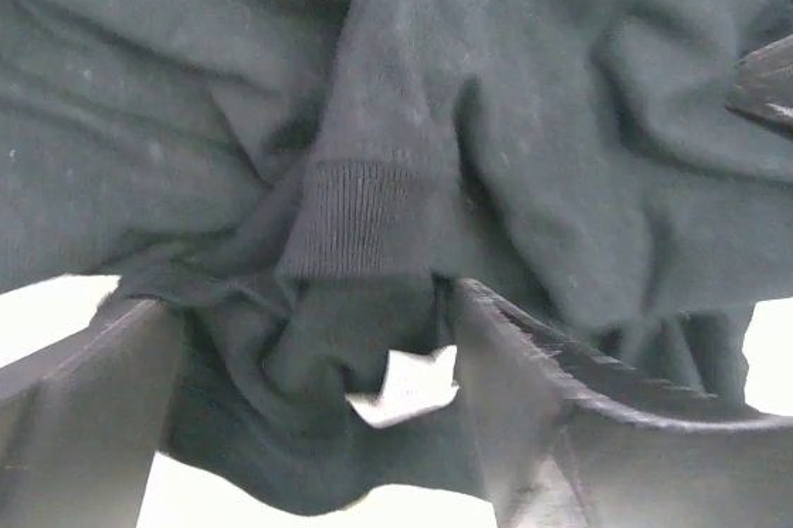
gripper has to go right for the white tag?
Yes.
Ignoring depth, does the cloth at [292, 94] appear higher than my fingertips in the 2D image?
Yes.
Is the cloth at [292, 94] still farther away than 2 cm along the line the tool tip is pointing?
Yes.
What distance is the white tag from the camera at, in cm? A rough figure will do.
14 cm.
